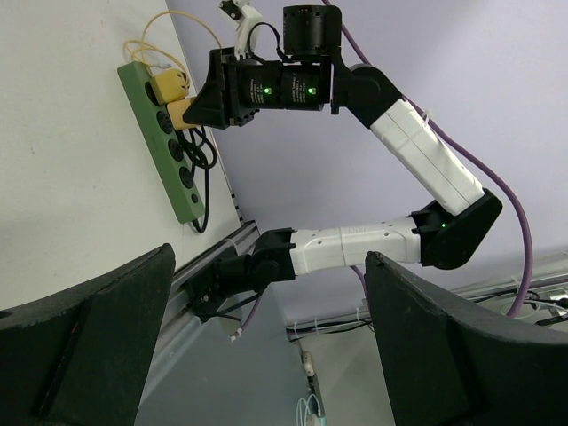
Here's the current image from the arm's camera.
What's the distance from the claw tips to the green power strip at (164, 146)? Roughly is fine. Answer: approx. 17 inches
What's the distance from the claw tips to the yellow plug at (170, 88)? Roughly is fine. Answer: approx. 17 inches
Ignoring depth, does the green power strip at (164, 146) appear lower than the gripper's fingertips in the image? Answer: no
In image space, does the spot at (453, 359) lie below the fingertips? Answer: yes
